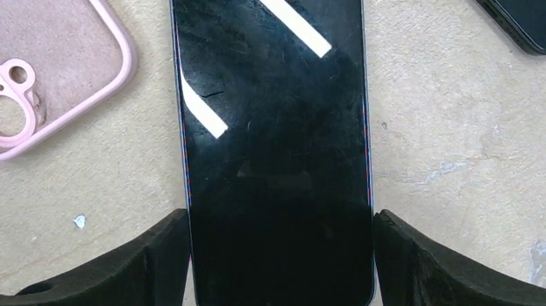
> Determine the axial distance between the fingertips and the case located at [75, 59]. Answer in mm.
Around 45 mm to go.
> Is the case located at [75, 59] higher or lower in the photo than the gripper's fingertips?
In the photo, the case located at [75, 59] appears higher than the gripper's fingertips.
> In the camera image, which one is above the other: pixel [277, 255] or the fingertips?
In the camera image, the fingertips are above pixel [277, 255].
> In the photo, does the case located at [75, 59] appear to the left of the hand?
yes
